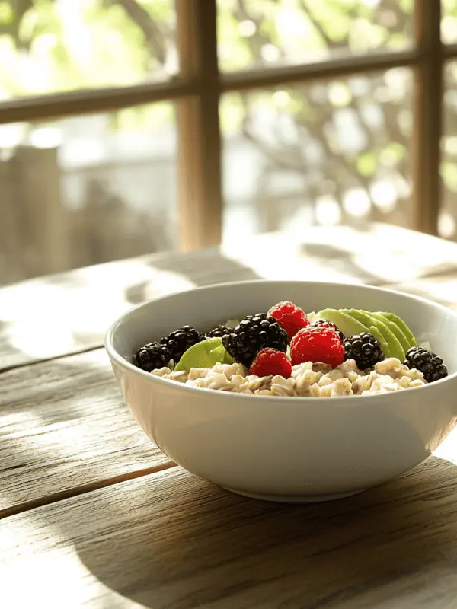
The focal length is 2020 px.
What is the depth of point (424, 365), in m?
0.971
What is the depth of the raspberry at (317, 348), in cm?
95.4
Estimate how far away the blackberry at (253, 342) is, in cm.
95.6
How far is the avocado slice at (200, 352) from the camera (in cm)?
97.1
